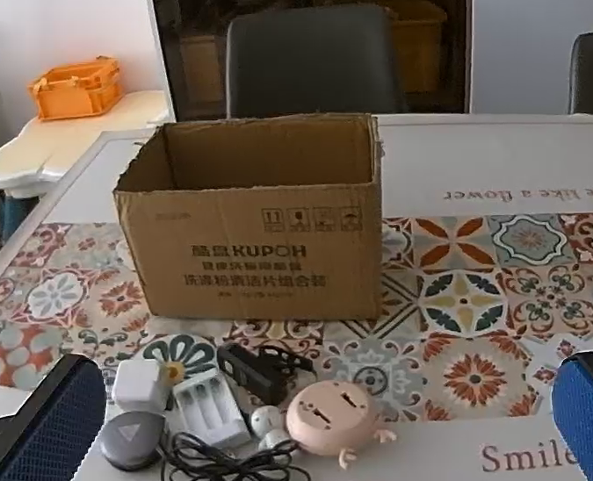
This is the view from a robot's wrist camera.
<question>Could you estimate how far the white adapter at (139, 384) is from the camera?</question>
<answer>Around 44.8cm.</answer>
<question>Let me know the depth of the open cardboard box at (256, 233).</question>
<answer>Around 45.9cm.</answer>
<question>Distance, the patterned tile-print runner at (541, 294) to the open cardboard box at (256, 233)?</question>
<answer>Around 29.7cm.</answer>
